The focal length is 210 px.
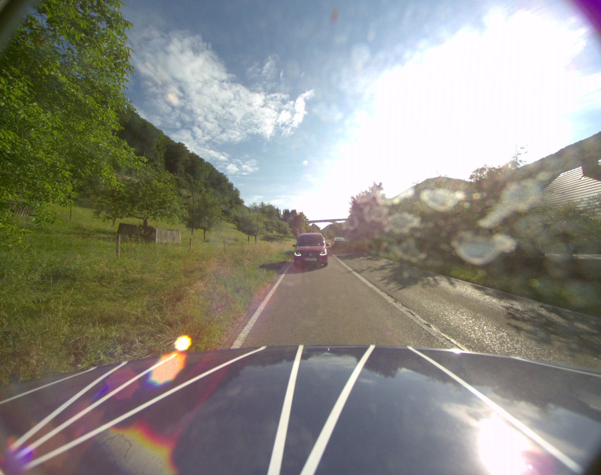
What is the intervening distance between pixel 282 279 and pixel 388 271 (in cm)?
481

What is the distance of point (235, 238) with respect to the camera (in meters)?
38.4

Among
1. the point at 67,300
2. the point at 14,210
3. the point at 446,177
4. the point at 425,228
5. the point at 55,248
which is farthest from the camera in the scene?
the point at 446,177

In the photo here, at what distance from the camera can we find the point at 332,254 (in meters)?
18.8

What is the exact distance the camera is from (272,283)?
315 inches

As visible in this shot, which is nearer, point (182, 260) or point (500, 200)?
point (182, 260)

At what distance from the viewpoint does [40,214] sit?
210 inches

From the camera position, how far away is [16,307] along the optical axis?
10.7ft

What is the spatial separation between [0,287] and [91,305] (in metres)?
1.20

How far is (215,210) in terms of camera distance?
20.7m

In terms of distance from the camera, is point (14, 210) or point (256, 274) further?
point (256, 274)

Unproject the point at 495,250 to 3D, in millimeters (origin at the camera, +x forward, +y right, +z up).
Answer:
(8429, 7753, -433)

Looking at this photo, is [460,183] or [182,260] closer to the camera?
[182,260]

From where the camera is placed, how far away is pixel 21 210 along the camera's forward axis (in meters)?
5.02

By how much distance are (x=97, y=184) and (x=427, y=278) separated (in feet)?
35.1

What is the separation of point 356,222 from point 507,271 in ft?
64.0

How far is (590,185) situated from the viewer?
16.0m

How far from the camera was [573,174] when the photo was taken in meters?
19.3

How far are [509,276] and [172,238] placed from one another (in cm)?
1686

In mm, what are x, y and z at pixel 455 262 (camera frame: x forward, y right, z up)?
(11032, 8070, -1171)

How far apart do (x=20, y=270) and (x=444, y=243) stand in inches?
648

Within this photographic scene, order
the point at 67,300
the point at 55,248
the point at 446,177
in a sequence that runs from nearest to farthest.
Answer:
1. the point at 67,300
2. the point at 55,248
3. the point at 446,177

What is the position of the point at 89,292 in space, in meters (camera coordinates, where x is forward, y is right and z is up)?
(4.61, -4.65, -1.14)
